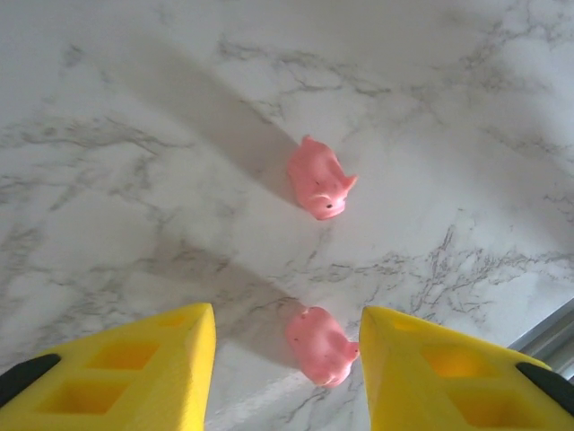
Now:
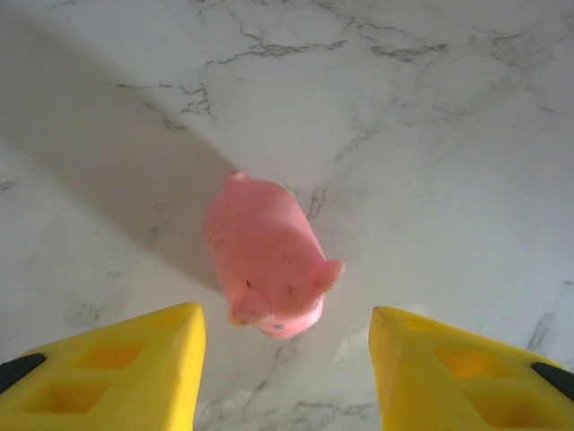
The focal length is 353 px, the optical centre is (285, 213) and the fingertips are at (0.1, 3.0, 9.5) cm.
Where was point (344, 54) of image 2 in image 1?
[342, 91]
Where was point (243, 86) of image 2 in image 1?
[297, 104]
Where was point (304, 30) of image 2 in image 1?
[324, 80]
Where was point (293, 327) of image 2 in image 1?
[335, 207]
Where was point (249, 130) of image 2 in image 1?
[301, 125]
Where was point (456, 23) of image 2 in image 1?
[393, 80]
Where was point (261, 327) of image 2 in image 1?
[319, 210]
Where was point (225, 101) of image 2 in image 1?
[289, 111]
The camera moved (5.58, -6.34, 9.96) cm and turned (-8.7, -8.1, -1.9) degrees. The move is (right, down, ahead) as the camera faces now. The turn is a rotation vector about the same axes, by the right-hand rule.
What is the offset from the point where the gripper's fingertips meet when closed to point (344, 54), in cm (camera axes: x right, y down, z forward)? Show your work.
In image 1: (342, 91)
Lens distortion: small
Without the rotation = (342, 91) rotated by (8.7, 8.1, 1.9) degrees = (406, 24)
Disparity in x = 406 - 344 = 62 px
Pixels from centre = 406 - 285 = 121 px
Depth = (focal length · move right - pixels from centre · move ahead) / disparity = (353 · 5.58 - 121 · 9.96) / 62 = (1969.74 - 1205.16) / 62 = 764.58 / 62 = 12.3 cm
Right of the camera = (x - centre x) · depth / focal length = (344 - 285) · 12.3 / 353 = 2.1 cm
Down from the camera = (y - centre y) · depth / focal length = (54 - 213) · 12.3 / 353 = -5.5 cm
Offset = (right, down, depth) - fingertips = (2.1, -5.5, 12.3) - (0.1, 3.0, 9.5) = (2.0, -8.5, 2.8) cm
Between the fingers? no
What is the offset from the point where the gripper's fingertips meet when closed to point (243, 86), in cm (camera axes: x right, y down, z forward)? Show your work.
In image 1: (297, 104)
Lens distortion: small
Without the rotation = (297, 104) rotated by (8.7, 8.1, 1.9) degrees = (355, 41)
Disparity in x = 355 - 243 = 112 px
Pixels from centre = 355 - 285 = 70 px
Depth = (focal length · move right - pixels from centre · move ahead) / disparity = (353 · 5.58 - 70 · 9.96) / 112 = (1969.74 - 697.2) / 112 = 1272.54 / 112 = 11.4 cm
Right of the camera = (x - centre x) · depth / focal length = (243 - 285) · 11.4 / 353 = -1.4 cm
Down from the camera = (y - centre y) · depth / focal length = (86 - 213) · 11.4 / 353 = -4.1 cm
Offset = (right, down, depth) - fingertips = (-1.4, -4.1, 11.4) - (0.1, 3.0, 9.5) = (-1.5, -7.1, 1.9) cm
Between the fingers? no
